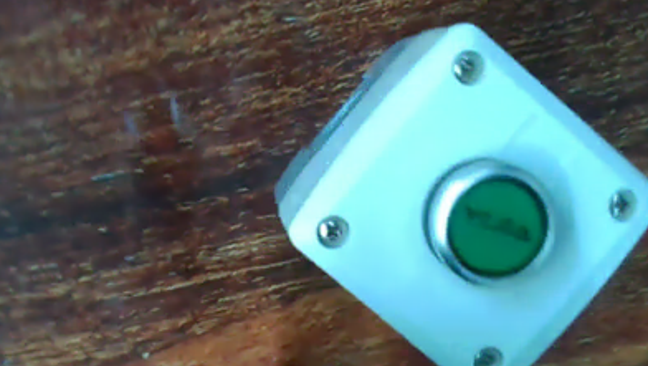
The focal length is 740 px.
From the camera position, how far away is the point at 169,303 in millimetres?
254

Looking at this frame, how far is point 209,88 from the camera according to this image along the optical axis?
0.25 metres

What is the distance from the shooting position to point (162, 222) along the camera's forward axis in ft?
0.82

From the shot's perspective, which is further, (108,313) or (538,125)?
(108,313)

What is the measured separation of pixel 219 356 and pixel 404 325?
94mm

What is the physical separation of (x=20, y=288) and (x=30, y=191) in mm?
33

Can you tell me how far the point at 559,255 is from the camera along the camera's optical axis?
0.19m

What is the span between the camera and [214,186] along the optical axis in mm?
251

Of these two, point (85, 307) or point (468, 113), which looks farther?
point (85, 307)

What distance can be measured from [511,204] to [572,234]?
0.082 feet

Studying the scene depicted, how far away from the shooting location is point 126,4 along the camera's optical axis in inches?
9.43

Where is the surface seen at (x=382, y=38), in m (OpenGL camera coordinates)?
(0.020, 0.048, -0.251)

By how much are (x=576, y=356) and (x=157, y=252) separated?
155 millimetres

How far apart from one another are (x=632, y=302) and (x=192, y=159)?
166mm

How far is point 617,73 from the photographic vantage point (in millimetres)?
262

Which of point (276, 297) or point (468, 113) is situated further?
point (276, 297)

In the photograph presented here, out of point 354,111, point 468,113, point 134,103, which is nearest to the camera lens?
point 468,113

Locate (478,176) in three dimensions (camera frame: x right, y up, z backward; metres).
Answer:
(0.036, 0.002, -0.173)

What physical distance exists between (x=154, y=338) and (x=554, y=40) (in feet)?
0.56

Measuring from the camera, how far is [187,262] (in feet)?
0.83

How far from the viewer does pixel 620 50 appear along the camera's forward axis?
10.28 inches

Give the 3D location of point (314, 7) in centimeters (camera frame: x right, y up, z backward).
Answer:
(-0.3, 5.8, -24.7)

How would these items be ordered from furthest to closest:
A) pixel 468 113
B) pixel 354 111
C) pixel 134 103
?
pixel 134 103
pixel 354 111
pixel 468 113
